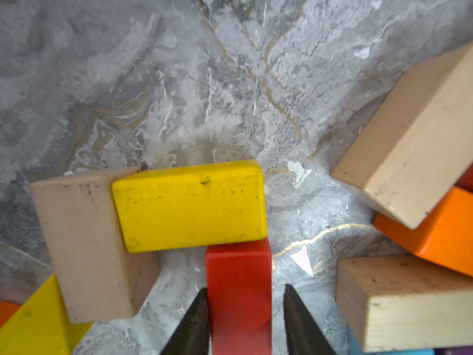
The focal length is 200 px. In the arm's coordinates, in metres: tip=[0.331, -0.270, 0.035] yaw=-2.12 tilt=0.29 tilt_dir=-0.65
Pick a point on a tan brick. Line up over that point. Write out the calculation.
Tan brick: at (88, 245)
Spot straight below the gripper: (246, 294)
Error right in the picture ≈ -0.061 m
Error up in the picture ≈ 0.031 m
Picture right, in the arm's axes = (cos(yaw), sin(yaw)) = (cos(-2.12), sin(-2.12)) = (-0.522, -0.853)
Picture up, in the arm's axes = (-sin(yaw), cos(yaw)) = (0.853, -0.522)
Move = error right * picture right + error up * picture up = -0.061 * (-0.522, -0.853) + 0.031 * (0.853, -0.522) = (0.058, 0.036) m
Goal = tip + move = (0.331, -0.270) + (0.058, 0.036) = (0.389, -0.234) m
Distance to move = sqrt(0.058^2 + 0.036^2) = 0.068 m
Lined up before the move (within 0.02 m)? 0.068 >= 0.02, so no
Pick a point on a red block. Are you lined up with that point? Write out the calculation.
Red block: at (239, 276)
Spot straight below the gripper: (246, 294)
Error right in the picture ≈ -0.003 m
Error up in the picture ≈ 0.016 m
Picture right, in the arm's axes = (cos(yaw), sin(yaw)) = (cos(-2.12), sin(-2.12)) = (-0.522, -0.853)
Picture up, in the arm's axes = (-sin(yaw), cos(yaw)) = (0.853, -0.522)
Move = error right * picture right + error up * picture up = -0.003 * (-0.522, -0.853) + 0.016 * (0.853, -0.522) = (0.015, -0.006) m
Goal = tip + move = (0.331, -0.270) + (0.015, -0.006) = (0.346, -0.276) m
Distance to move = sqrt(0.015^2 + (-0.006)^2) = 0.016 m
Lined up (within 0.02 m)? 0.016 < 0.02, so yes
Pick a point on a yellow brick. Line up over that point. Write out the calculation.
Yellow brick: at (189, 206)
Spot straight below the gripper: (246, 294)
Error right in the picture ≈ -0.021 m
Error up in the picture ≈ 0.044 m
Picture right, in the arm's axes = (cos(yaw), sin(yaw)) = (cos(-2.12), sin(-2.12)) = (-0.522, -0.853)
Picture up, in the arm's axes = (-sin(yaw), cos(yaw)) = (0.853, -0.522)
Move = error right * picture right + error up * picture up = -0.021 * (-0.522, -0.853) + 0.044 * (0.853, -0.522) = (0.048, -0.005) m
Goal = tip + move = (0.331, -0.270) + (0.048, -0.005) = (0.379, -0.275) m
Distance to move = sqrt(0.048^2 + (-0.005)^2) = 0.048 m
Lined up before the move (within 0.02 m)? 0.048 >= 0.02, so no
